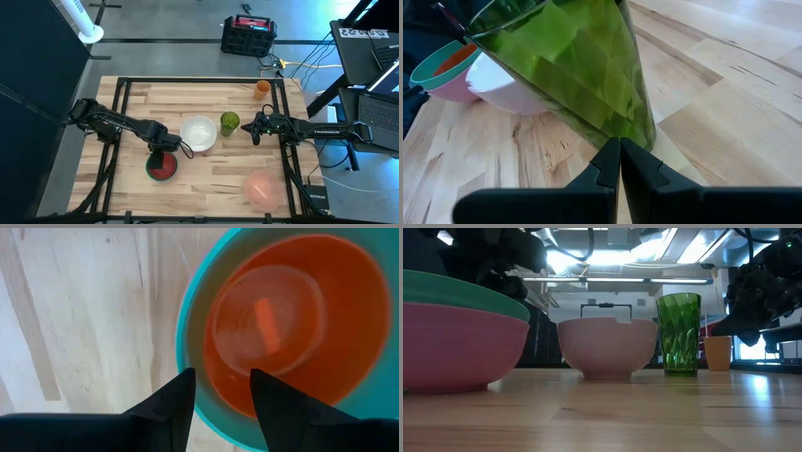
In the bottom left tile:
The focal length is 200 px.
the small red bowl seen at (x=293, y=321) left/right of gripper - right
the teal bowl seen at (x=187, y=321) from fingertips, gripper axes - left 1.8 centimeters, then up 2.8 centimeters, then forward 1.0 centimeters
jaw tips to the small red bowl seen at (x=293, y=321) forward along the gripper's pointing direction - 6.9 centimeters
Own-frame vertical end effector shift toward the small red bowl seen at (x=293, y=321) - up
